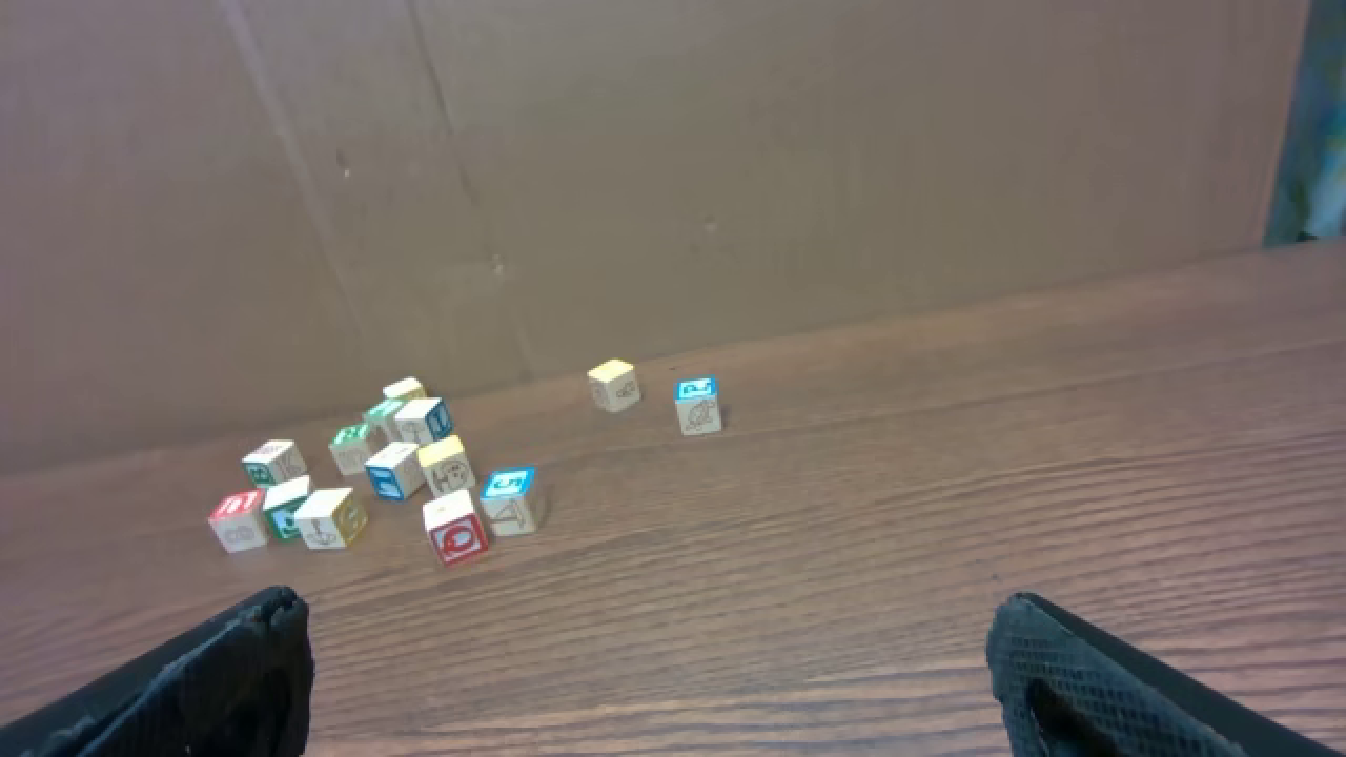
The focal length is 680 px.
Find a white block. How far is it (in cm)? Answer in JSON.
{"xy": [699, 390], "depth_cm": 48.3}
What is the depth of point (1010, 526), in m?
0.346
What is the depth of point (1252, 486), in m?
0.333
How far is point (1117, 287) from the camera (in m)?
0.557
